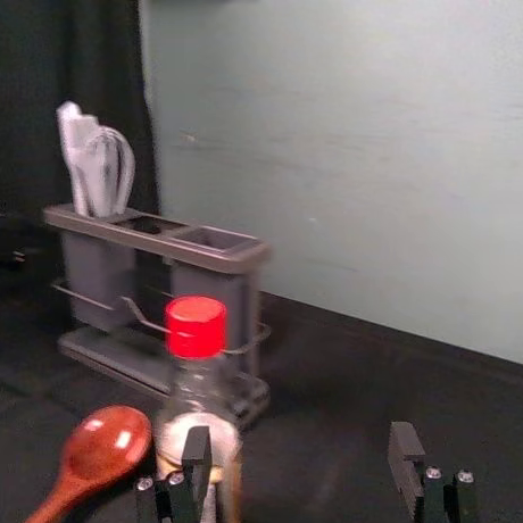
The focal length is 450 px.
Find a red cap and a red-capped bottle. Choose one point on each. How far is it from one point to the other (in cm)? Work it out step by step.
Red cap: at (196, 317), depth ≈ 22.1 cm
Red-capped bottle: at (198, 403), depth ≈ 23.0 cm
Gap across the image ≈ 4.5 cm
Depth gap = 23.0 - 22.1 = 0.9 cm
Distance = √(gap across the image² + depth gap²) = √(4.5² + 0.9²) = 4.6 cm
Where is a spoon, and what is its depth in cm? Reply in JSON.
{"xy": [105, 448], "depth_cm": 34.9}
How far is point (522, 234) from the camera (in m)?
0.747
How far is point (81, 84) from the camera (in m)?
0.949
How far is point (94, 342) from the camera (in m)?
0.497
